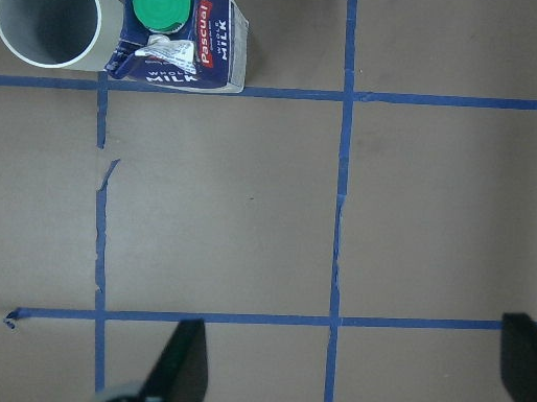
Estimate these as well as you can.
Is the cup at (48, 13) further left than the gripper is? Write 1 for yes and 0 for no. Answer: 1
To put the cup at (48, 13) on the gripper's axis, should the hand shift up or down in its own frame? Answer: up
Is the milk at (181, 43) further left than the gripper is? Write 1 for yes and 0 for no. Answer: 1
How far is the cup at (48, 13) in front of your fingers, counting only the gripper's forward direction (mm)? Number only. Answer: 308
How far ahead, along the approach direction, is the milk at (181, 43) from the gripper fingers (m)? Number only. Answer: 0.15
